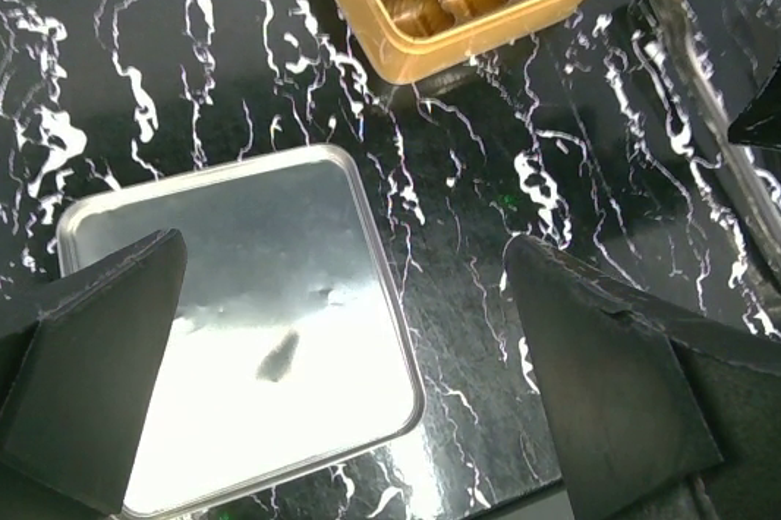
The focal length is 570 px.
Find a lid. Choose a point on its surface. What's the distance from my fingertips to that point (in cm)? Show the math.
Where the fingertips would meet: at (346, 251), depth ≈ 14.9 cm
Lid: at (287, 372), depth ≈ 33.9 cm
Forward = object depth - fingertip depth = 33.9 - 14.9 = 19.0 cm
Right of the fingertips ≈ -3.7 cm
Down from the fingertips ≈ 9.7 cm
Straight-line distance = √(forward² + right² + down²) = √(19.0² + (-3.7)² + 9.7²) = 21.7 cm
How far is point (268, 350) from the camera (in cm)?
34.1
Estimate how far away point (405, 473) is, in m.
0.333
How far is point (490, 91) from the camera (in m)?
0.417
